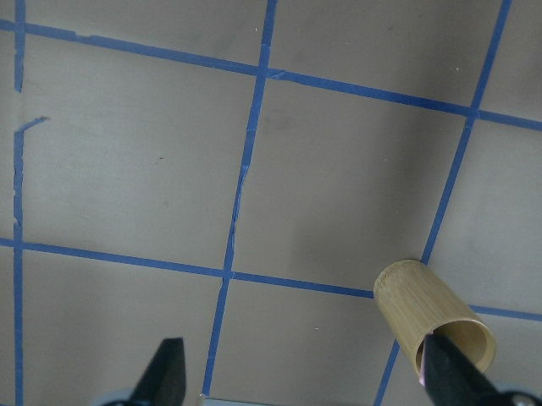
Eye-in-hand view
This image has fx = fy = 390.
**Question:** What is the distance between the camera and the point at x=328, y=246? Roughly is fine.
**Answer:** 48 centimeters

**Question:** What is the distance between the camera and the point at x=483, y=275? Roughly is fine.
**Answer:** 50 centimeters

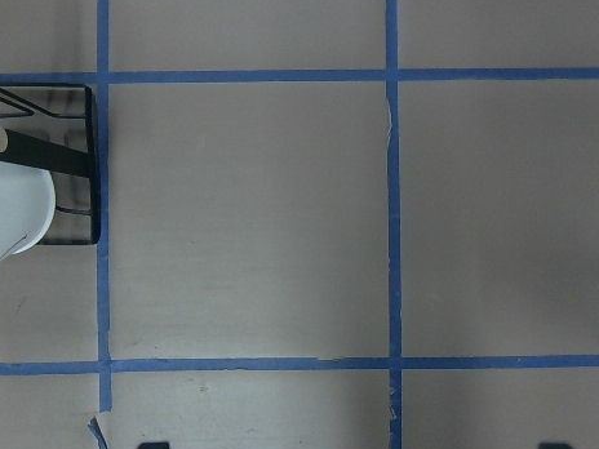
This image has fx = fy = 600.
**Question:** What is the distance between the camera and the point at x=124, y=417? Roughly is fine.
**Answer:** 49 centimeters

**Question:** What is the distance between the camera and the point at x=396, y=38? Roughly is fine.
**Answer:** 50 centimeters

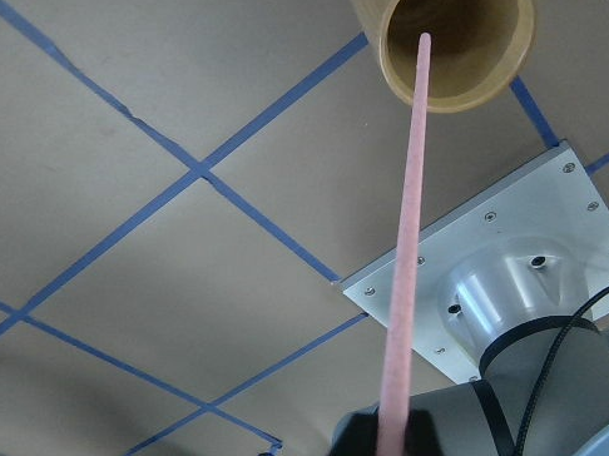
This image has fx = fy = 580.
**Question:** What is the distance between the camera and the point at x=565, y=55? Roughly is fine.
**Answer:** 44 centimeters

**Question:** What is the distance between the camera and the point at x=102, y=358? Roughly is fine.
**Answer:** 63 centimeters

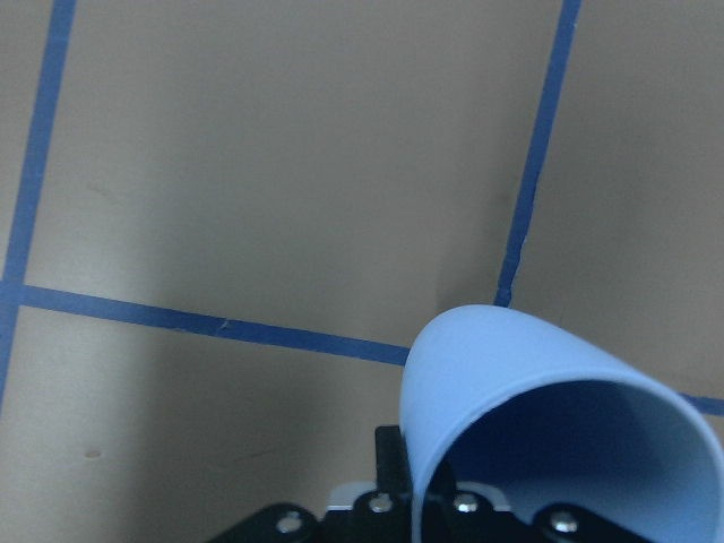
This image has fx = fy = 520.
**Question:** What is the distance between the camera and the point at x=283, y=201? Roughly is fine.
**Answer:** 26 centimeters

**Question:** What is the distance between the camera and the point at x=205, y=37? Roughly is fine.
**Answer:** 25 centimeters

